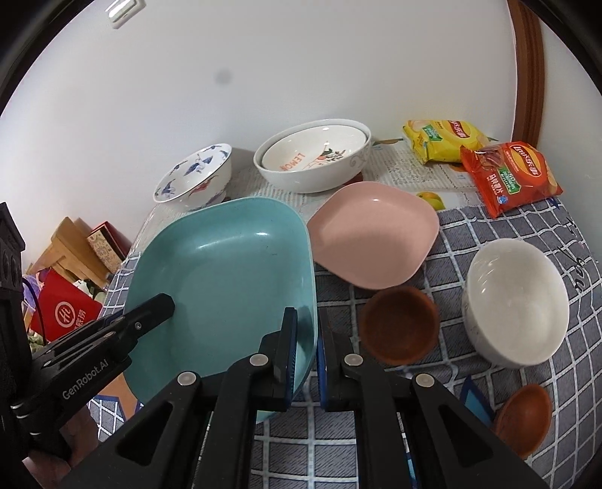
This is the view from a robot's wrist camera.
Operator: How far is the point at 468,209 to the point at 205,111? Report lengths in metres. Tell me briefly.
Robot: Approximately 0.506 metres.
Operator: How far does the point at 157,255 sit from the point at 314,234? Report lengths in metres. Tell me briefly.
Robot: Looks like 0.181 metres.
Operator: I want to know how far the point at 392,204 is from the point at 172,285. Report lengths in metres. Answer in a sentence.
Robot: My estimate is 0.265 metres.
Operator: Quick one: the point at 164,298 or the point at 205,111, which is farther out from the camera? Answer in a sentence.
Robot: It would be the point at 205,111.
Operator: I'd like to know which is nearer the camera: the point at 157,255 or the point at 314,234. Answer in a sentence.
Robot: The closer one is the point at 157,255.
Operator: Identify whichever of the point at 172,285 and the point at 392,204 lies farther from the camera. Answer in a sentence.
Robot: That would be the point at 392,204.
